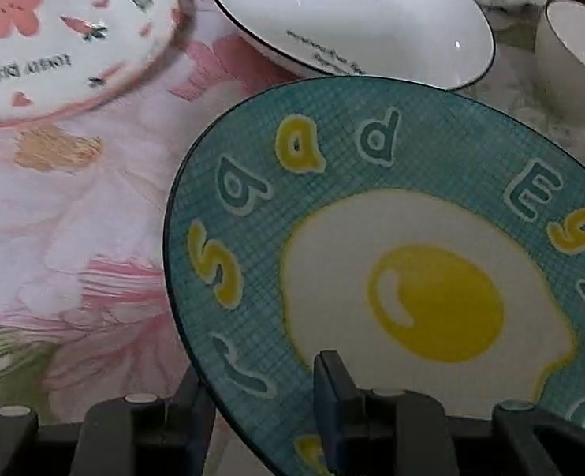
The pink carrot-patterned plate at (x=16, y=21) lies at roughly 32.4 cm from the camera.
Out of pixel (x=524, y=25) and pixel (x=344, y=145), closest to the camera is pixel (x=344, y=145).
The real-world distance between the pink carrot-patterned plate at (x=16, y=21) and pixel (x=236, y=180) is approximately 23.5 cm.
Pixel (x=156, y=185) sits 28.5 cm from the camera.
Of the pair pixel (x=12, y=269) and pixel (x=236, y=180), the one farther out is pixel (x=12, y=269).
Relative to the camera, pixel (x=357, y=425) sits at a depth of 10.2 cm.
Pixel (x=342, y=298) sits 19.0 cm from the camera.
